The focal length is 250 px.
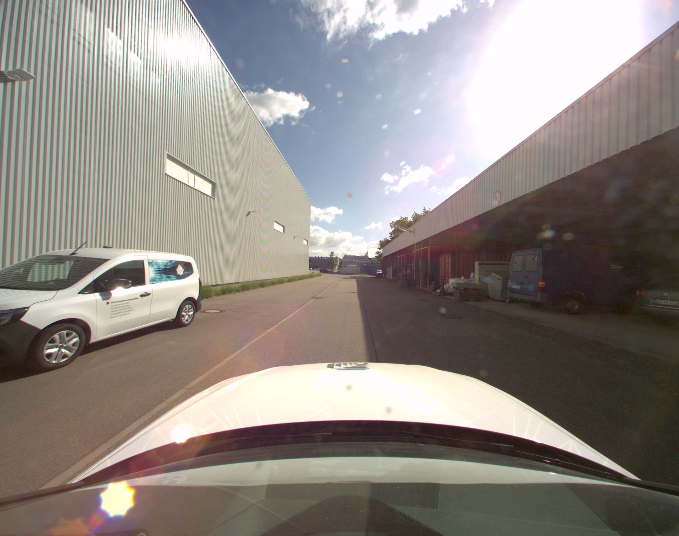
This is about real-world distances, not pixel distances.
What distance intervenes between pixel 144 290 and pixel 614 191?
56.0 ft

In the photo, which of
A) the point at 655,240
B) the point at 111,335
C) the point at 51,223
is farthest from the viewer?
the point at 655,240

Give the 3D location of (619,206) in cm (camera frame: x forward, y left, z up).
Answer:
(1277, -1385, 300)

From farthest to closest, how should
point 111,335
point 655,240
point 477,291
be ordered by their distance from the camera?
point 655,240 > point 477,291 > point 111,335

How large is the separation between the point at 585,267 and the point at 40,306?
13.4 metres

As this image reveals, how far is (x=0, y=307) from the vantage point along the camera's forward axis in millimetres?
3129

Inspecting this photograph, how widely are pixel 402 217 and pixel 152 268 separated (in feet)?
187

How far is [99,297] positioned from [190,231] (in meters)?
10.9

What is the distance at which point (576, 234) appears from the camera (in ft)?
65.5

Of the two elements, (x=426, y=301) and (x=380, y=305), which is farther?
(x=426, y=301)

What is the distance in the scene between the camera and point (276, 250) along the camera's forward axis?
95.2 ft

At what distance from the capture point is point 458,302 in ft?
38.3

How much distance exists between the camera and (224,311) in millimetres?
8572

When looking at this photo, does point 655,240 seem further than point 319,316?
Yes

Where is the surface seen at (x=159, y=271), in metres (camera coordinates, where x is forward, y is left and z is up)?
(5.53, 4.02, -0.10)

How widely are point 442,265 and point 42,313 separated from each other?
1826cm

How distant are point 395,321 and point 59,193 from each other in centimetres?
1079

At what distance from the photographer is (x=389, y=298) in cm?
1337

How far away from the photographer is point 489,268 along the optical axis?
1340 cm

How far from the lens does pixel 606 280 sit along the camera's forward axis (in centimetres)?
861

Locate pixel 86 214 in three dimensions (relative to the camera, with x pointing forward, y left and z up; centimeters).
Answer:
(844, 856, 171)

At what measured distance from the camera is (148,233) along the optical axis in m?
11.0

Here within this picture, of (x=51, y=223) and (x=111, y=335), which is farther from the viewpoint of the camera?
(x=51, y=223)
